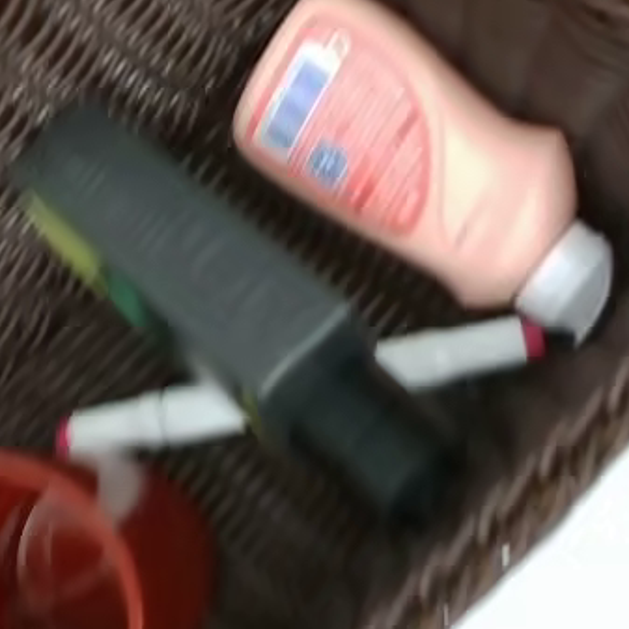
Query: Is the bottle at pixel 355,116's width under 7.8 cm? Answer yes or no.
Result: Yes.
